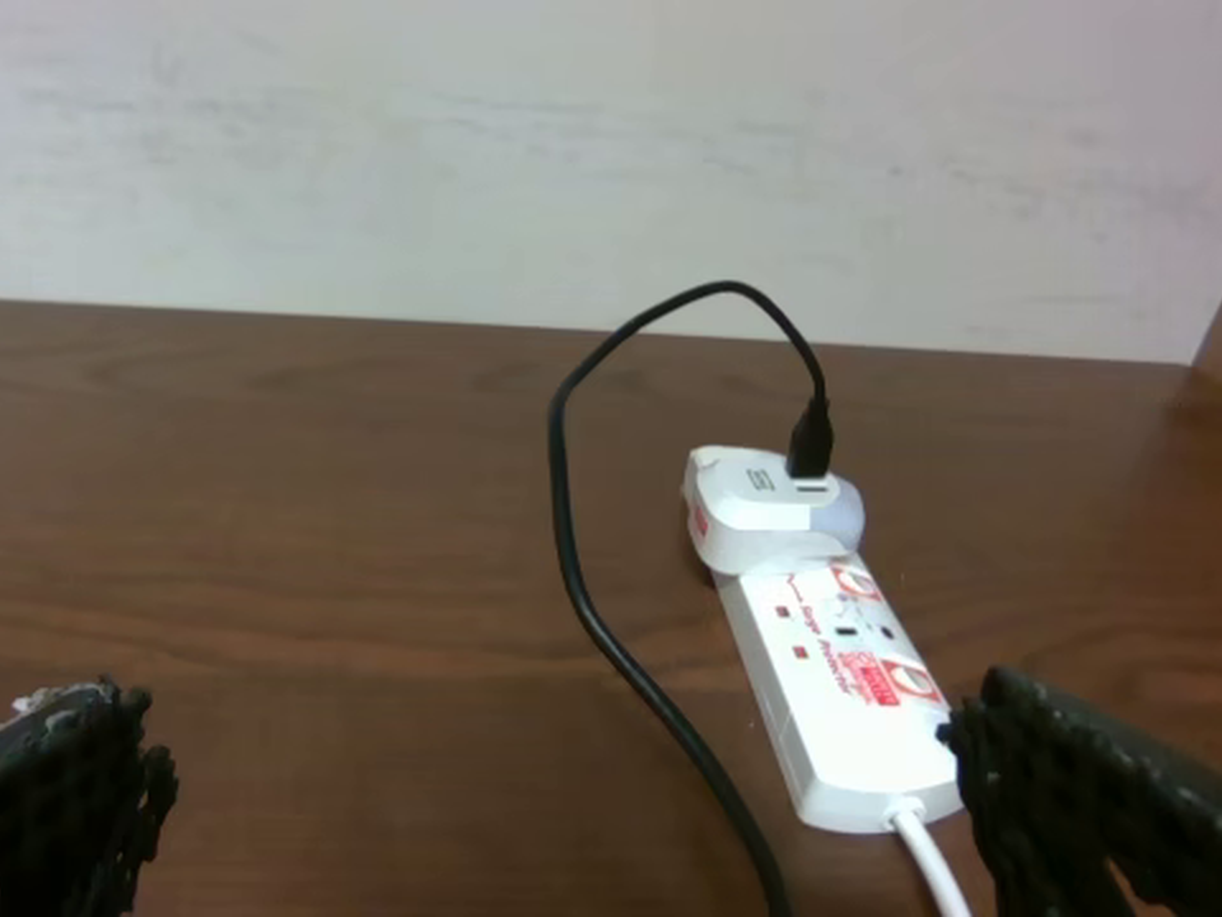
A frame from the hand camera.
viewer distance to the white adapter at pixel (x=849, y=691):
30 centimetres
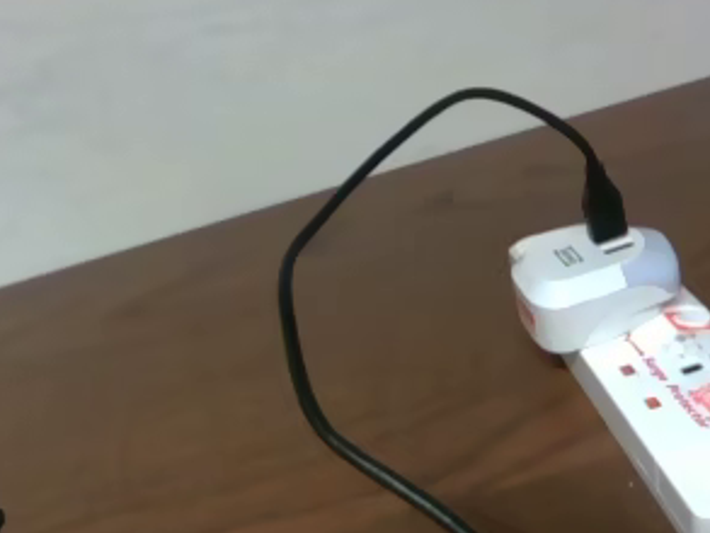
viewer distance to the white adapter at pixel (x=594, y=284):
33 centimetres
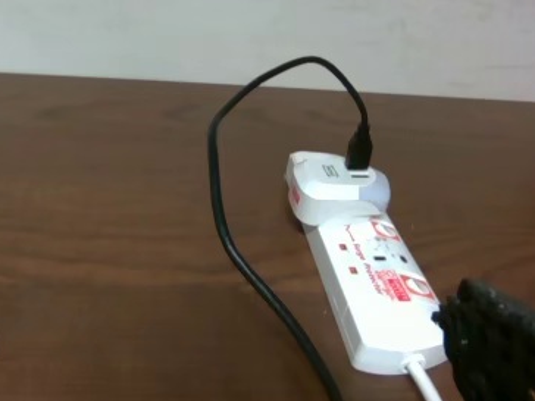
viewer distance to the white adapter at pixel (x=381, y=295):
29 centimetres
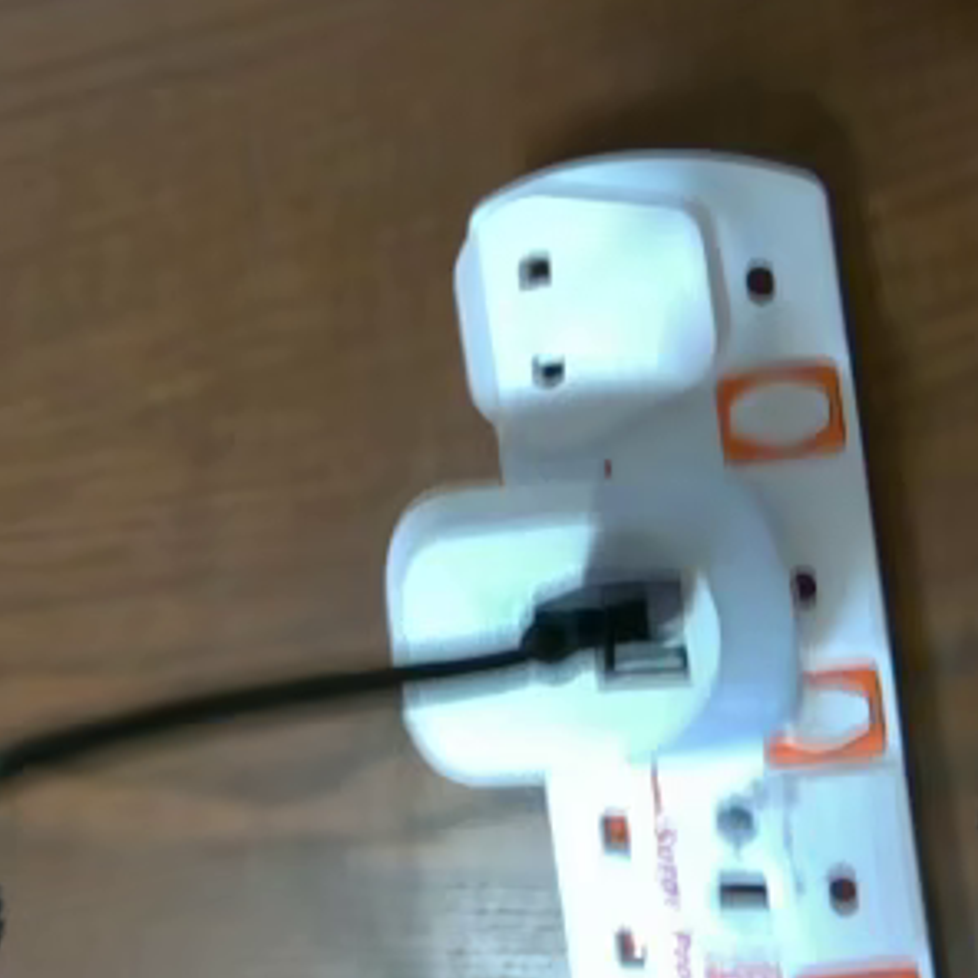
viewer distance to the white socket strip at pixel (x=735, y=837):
20 centimetres
